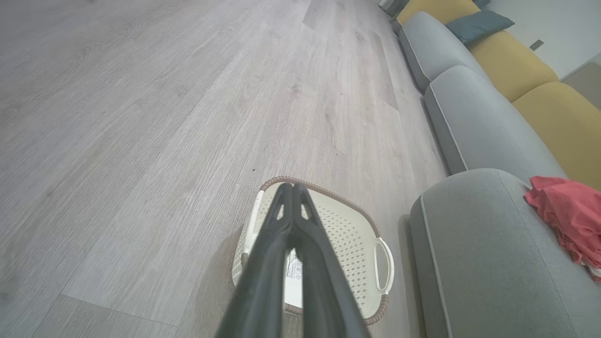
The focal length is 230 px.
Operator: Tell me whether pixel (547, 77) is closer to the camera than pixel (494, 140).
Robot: no
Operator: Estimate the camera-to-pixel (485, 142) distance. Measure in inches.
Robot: Close to 43.5 inches.
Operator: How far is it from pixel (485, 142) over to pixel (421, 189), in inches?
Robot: Just about 17.3 inches.
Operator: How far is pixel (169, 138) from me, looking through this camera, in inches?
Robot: Looks like 22.4 inches.
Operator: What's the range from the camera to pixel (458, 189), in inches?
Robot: Close to 25.9 inches.
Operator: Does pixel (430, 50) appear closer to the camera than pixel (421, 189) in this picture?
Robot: no
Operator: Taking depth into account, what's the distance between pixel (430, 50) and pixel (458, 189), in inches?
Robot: 65.4 inches
